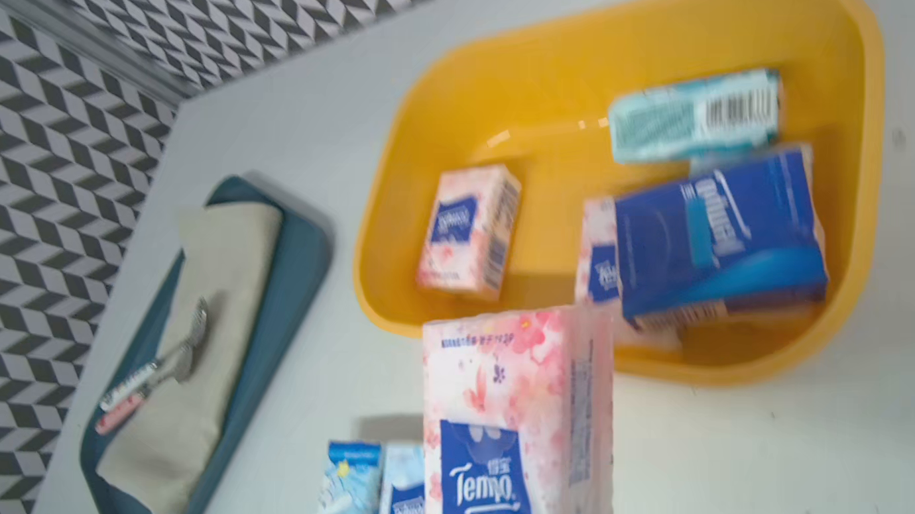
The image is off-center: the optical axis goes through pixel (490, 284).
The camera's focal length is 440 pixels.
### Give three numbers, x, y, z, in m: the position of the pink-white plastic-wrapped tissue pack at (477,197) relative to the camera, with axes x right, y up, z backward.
(-0.022, 0.055, -0.262)

